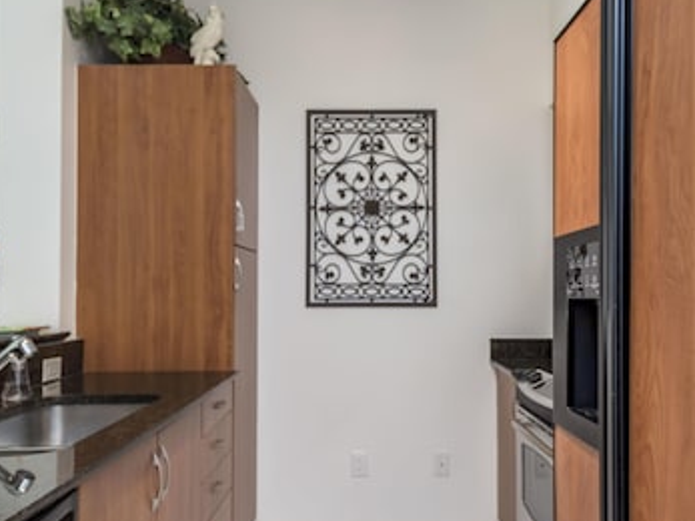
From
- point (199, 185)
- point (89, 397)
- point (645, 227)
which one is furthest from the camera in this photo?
point (199, 185)

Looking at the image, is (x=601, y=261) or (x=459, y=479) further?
(x=459, y=479)

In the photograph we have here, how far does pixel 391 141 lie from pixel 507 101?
0.59m

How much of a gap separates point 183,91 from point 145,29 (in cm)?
27

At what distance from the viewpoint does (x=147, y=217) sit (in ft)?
8.40

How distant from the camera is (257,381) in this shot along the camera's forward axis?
10.2 ft

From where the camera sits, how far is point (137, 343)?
2581 millimetres

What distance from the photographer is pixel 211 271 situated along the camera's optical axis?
2.54 metres

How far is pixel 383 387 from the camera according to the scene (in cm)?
310

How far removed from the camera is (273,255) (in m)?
3.13

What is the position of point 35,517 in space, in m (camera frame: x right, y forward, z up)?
(-0.49, 1.11, -0.41)

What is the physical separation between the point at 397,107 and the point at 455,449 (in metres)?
1.63

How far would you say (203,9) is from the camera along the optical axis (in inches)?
125

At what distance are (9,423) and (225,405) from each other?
0.79 metres

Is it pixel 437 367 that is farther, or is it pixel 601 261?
pixel 437 367

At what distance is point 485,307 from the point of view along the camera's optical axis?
10.1ft

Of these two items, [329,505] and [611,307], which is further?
[329,505]

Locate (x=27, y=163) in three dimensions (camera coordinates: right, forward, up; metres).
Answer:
(-1.14, 2.49, 0.35)

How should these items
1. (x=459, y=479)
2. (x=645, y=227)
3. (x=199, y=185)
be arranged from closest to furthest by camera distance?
(x=645, y=227) → (x=199, y=185) → (x=459, y=479)

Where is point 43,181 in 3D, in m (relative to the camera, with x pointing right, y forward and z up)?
(-1.09, 2.49, 0.29)

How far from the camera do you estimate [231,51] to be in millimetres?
3167

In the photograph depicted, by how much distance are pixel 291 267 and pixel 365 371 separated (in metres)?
0.60

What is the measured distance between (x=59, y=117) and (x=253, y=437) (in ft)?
5.09
